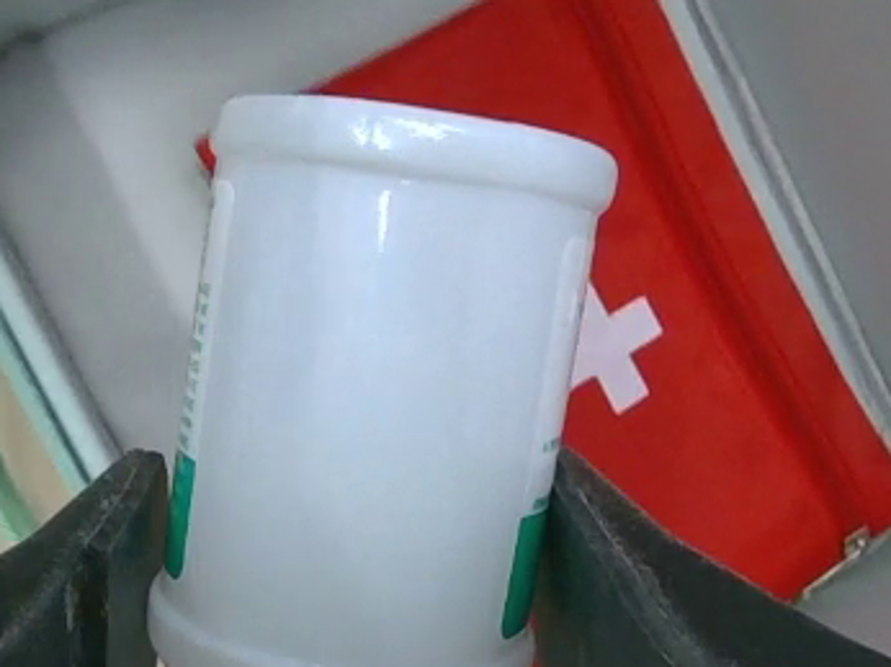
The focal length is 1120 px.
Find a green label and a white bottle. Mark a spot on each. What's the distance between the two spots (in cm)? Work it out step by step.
Green label: pixel (534, 521), depth ≈ 12.1 cm
White bottle: pixel (405, 220), depth ≈ 10.9 cm
Difference in the image plane ≈ 3.4 cm
Depth difference = 12.1 - 10.9 = 1.2 cm
Total distance = √(difference in the image plane² + depth difference²) = √(3.4² + 1.2²) = 3.6 cm
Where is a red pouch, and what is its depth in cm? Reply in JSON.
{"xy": [722, 426], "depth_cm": 30.8}
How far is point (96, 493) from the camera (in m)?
0.123
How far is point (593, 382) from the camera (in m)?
0.300
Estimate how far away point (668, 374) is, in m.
0.306
